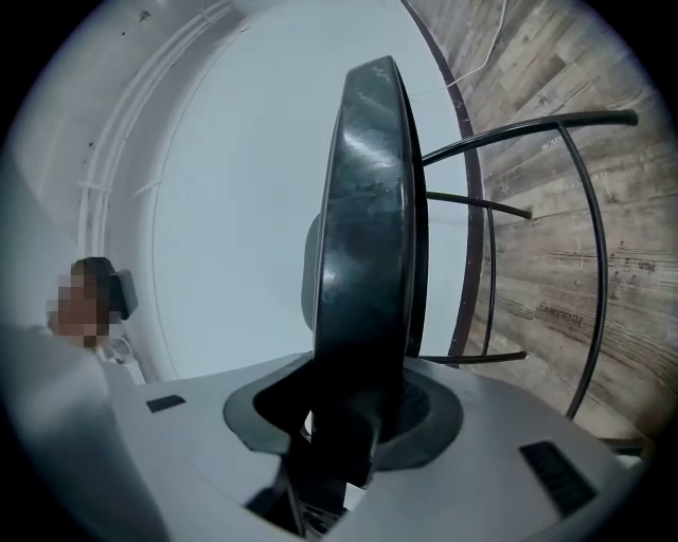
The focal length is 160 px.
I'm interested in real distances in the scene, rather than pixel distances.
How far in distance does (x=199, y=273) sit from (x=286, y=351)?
64.7 centimetres

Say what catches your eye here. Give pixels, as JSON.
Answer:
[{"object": "thin metal legs", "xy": [601, 244]}, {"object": "seat", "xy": [370, 212]}]

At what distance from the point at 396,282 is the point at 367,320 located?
0.080ft

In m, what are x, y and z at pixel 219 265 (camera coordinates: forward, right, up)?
(0.699, -0.621, 0.041)

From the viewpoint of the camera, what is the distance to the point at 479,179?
19.55 inches

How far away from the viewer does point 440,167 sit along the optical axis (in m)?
0.516

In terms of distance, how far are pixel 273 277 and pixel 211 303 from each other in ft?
1.449

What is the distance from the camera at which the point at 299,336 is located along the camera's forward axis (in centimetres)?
67.6

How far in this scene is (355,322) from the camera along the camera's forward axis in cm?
8.0

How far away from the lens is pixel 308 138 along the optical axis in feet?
1.934

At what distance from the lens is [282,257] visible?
65.6 centimetres

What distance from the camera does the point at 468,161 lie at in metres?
0.493

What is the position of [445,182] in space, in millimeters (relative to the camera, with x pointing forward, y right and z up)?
(520, 412, 361)

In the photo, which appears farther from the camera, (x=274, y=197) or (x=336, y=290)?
(x=274, y=197)

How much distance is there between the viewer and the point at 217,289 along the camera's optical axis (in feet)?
2.333

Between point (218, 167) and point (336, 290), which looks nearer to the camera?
point (336, 290)

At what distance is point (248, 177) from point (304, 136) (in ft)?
1.085

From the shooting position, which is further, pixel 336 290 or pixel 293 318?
pixel 293 318
